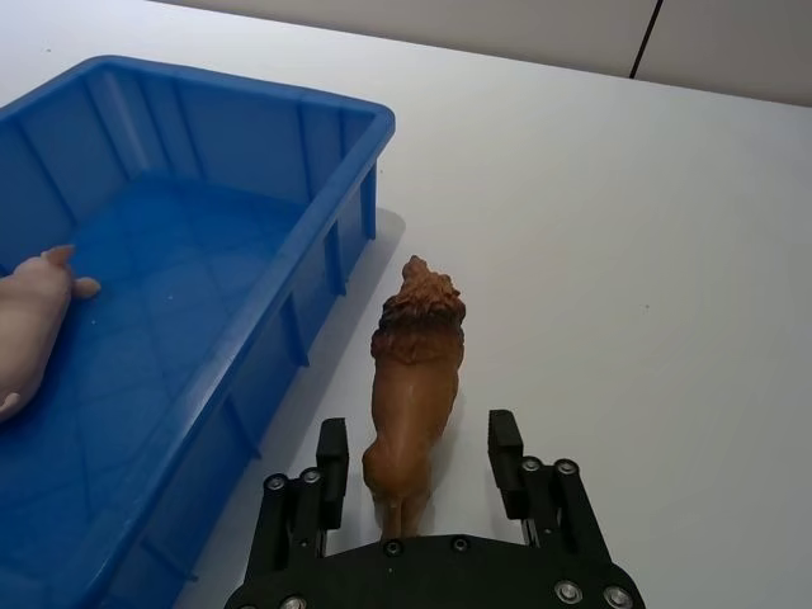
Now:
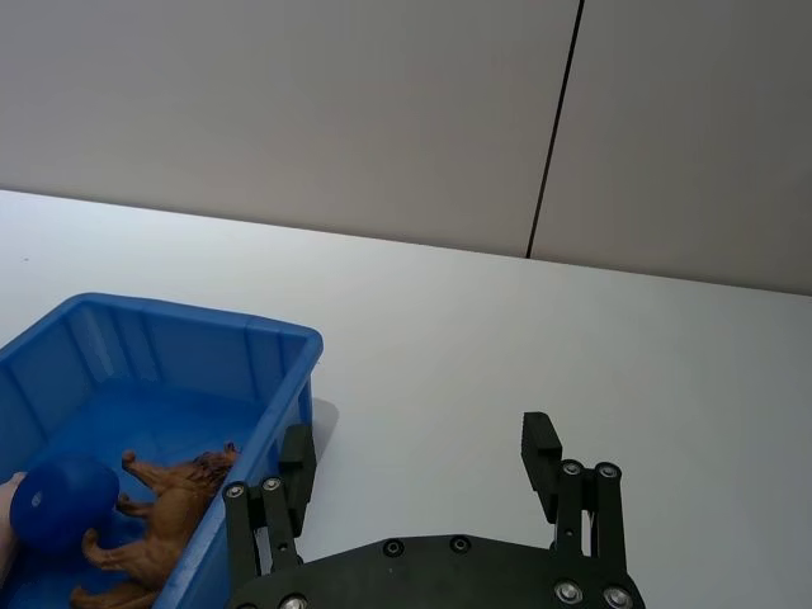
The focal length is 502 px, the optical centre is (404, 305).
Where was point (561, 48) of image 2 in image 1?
out of view
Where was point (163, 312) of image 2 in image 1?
[199, 80]
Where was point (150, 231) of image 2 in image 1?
[187, 30]
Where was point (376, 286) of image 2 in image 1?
[449, 98]
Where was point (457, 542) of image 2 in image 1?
on the gripper
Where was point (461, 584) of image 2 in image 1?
on the gripper
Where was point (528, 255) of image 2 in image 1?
[633, 75]
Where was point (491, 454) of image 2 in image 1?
[586, 282]
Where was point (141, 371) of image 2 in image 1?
[178, 163]
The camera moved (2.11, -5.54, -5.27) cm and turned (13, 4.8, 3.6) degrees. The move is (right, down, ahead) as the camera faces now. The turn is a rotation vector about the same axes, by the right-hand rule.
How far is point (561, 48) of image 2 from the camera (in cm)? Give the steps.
In image 1: out of view, so can't triangulate
Depth ≈ 43.9 cm
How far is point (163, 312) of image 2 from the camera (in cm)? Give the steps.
In image 1: (199, 80)
Lens distortion: small
Without the rotation = (199, 80) rotated by (-13, -4.8, -3.6) degrees = (154, 214)
Parallax in y = 214 - 312 = -98 px
Pixels from centre = 214 - 305 = -91 px
Depth = (focal length · move down - pixels from centre · move ahead) / parallax = (502 · (-5.54) - (-91) · (-5.27)) / (-98) = (-2781.08 - 479.57) / (-98) = -3260.65 / (-98) = 33.3 cm
